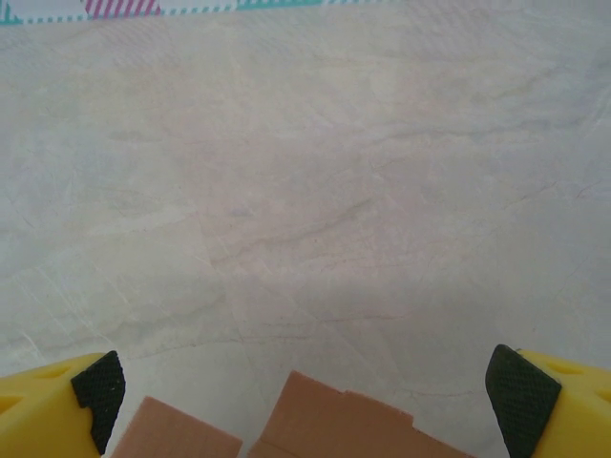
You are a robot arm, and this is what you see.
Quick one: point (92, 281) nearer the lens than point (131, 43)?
yes
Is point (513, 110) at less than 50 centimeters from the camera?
yes
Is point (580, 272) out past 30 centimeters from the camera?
no
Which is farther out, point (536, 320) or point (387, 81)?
point (387, 81)
